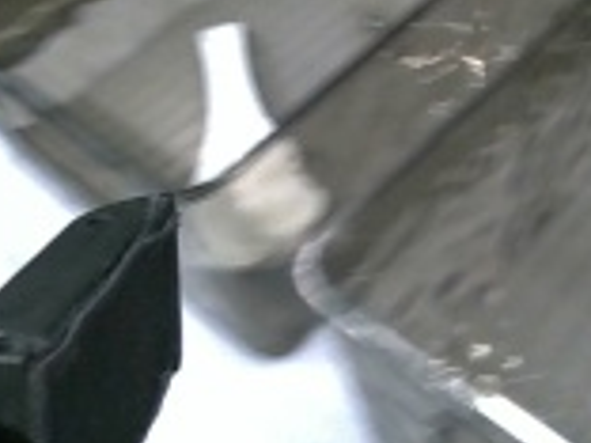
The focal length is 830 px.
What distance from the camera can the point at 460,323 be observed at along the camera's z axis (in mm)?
228

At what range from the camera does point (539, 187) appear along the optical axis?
0.753 feet

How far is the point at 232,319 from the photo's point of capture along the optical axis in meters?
0.236

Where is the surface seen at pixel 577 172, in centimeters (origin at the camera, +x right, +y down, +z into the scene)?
(8.6, -1.5, 24.3)

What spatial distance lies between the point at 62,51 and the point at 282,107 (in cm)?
10.8

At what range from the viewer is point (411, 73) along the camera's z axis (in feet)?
0.690

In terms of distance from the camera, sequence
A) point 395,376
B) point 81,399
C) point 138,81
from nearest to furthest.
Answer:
point 81,399 < point 395,376 < point 138,81

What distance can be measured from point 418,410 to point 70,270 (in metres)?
0.111

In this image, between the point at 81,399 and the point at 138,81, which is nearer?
the point at 81,399

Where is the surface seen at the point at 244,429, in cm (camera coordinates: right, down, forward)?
(-1.3, 5.6, 22.8)

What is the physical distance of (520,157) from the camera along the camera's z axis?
8.40 inches

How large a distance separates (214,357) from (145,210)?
160 mm

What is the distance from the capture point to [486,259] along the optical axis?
0.743 ft

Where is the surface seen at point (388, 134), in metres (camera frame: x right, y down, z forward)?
(0.025, -0.023, 0.218)

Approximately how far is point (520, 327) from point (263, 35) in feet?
0.531

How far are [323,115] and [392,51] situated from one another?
0.079ft

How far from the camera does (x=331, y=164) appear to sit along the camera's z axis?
0.208 m

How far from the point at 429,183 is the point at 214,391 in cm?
9.3

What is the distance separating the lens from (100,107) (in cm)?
32.1

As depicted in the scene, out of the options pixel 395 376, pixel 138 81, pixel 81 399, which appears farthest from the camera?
pixel 138 81

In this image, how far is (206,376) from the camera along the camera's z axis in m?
0.241

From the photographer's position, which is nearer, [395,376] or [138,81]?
[395,376]
